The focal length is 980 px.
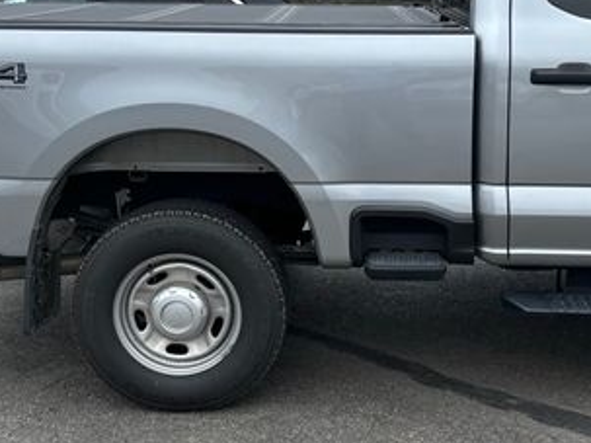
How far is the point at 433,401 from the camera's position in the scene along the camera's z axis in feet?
13.1

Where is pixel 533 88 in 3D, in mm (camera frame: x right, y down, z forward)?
(850, -473, 3444)

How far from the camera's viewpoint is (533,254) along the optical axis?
3.63m

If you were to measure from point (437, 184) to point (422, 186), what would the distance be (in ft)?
0.19

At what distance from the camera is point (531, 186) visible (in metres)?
3.55

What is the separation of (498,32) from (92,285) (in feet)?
5.82

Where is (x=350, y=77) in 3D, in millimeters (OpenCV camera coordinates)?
(196, -517, 3472)

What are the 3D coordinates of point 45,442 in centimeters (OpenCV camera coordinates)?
(-93, 82, 374)

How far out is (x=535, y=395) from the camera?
159 inches

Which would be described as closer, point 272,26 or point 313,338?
point 272,26

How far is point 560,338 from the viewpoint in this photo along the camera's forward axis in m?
4.63

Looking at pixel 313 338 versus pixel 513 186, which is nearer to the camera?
pixel 513 186

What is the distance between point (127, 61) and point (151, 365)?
3.89 ft

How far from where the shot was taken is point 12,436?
149 inches

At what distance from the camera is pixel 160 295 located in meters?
3.79

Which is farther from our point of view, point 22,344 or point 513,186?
point 22,344

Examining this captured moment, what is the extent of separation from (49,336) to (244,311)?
1435 millimetres

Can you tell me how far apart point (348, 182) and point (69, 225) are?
126 cm

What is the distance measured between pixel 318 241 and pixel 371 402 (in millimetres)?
760

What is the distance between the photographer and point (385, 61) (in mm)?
3453

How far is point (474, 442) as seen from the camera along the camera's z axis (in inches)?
144
